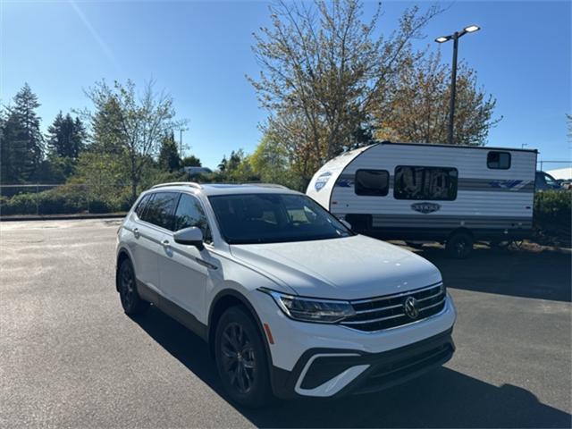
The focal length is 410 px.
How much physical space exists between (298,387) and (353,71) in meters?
16.4

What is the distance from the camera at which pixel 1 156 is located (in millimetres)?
48219

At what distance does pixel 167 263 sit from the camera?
451cm

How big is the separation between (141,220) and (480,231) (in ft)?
29.1

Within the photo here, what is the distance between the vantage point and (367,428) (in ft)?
10.1

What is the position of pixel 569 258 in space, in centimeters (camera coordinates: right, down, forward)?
(760, 119, 1105)

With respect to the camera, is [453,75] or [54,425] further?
[453,75]

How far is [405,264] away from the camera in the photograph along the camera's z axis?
3.48 meters

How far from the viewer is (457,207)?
10797 millimetres

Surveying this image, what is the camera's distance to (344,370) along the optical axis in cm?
284

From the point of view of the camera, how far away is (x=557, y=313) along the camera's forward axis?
6.16m

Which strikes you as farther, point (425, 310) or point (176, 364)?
point (176, 364)

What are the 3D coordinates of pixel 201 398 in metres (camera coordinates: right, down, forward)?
(-0.72, 1.56, 3.51)

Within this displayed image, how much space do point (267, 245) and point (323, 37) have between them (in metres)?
15.6

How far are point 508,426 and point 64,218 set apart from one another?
23.7 m

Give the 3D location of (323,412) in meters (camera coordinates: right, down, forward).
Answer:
(0.30, 1.58, 3.29)

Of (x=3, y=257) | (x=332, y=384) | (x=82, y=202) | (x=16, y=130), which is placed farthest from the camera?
(x=16, y=130)

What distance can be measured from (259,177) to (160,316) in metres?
24.0

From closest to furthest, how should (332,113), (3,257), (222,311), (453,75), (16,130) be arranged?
(222,311) < (3,257) < (453,75) < (332,113) < (16,130)

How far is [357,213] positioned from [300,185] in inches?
538

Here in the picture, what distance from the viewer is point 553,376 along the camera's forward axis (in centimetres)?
402

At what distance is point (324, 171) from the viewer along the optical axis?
1142cm

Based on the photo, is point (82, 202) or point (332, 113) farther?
point (82, 202)
